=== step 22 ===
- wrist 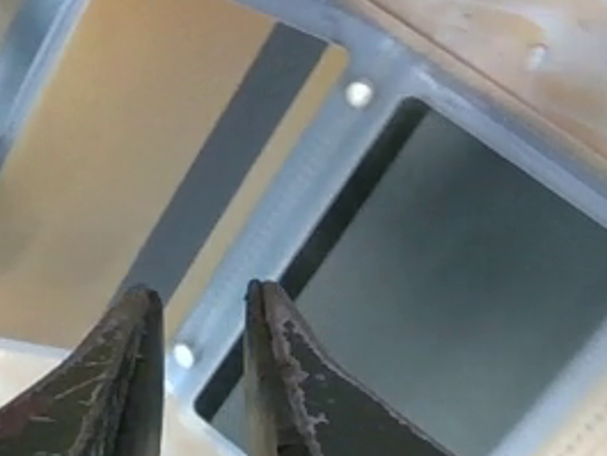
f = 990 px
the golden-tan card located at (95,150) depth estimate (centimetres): 21
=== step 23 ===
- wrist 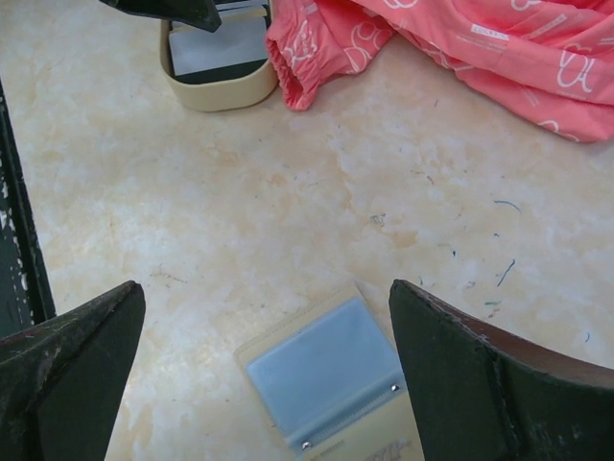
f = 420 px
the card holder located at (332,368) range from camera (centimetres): 29
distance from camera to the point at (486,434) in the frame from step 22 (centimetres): 22
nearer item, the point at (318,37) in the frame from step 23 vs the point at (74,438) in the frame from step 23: point at (74,438) in the frame from step 23
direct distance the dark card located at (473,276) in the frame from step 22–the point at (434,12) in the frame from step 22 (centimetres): 5
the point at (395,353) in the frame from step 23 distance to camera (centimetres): 29
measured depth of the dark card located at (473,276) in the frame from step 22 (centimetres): 21
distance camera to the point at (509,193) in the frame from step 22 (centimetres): 20
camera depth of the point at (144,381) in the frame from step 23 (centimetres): 30
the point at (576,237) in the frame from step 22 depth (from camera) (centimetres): 20
